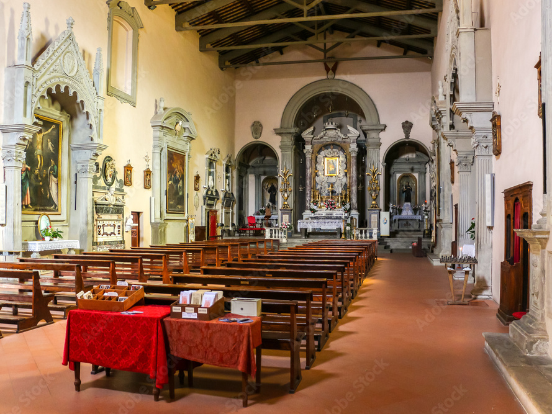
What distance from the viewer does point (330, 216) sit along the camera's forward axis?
19.8m

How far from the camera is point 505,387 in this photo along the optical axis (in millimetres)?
3663

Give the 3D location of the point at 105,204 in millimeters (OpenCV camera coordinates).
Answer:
(-4381, -63, 12193)

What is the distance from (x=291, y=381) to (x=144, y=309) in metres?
1.26

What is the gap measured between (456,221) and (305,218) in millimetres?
8888

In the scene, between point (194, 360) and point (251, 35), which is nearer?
point (194, 360)

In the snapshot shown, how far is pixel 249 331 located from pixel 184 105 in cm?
1488

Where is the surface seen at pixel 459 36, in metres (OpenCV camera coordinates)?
(2.99, -2.77, 7.70)

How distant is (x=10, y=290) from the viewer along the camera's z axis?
7.64 metres

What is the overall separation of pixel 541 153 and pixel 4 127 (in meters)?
8.98

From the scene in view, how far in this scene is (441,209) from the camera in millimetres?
14269

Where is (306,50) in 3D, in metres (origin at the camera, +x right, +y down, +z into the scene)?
(1.41, -7.25, 21.94)

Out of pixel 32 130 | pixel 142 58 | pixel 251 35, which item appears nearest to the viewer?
pixel 32 130

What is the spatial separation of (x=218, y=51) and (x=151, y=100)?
659 centimetres

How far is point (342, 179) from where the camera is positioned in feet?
70.6

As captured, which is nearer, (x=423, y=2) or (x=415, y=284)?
(x=415, y=284)

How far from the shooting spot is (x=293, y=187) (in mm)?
21626

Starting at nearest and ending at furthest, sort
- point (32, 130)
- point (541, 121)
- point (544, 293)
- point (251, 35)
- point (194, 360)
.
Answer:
point (194, 360)
point (544, 293)
point (541, 121)
point (32, 130)
point (251, 35)

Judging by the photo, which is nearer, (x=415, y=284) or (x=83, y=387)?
(x=83, y=387)

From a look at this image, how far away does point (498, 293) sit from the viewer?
709 cm

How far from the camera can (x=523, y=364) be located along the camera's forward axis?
3804mm

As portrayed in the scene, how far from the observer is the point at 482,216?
7.67 metres

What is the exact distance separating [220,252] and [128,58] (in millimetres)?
6736
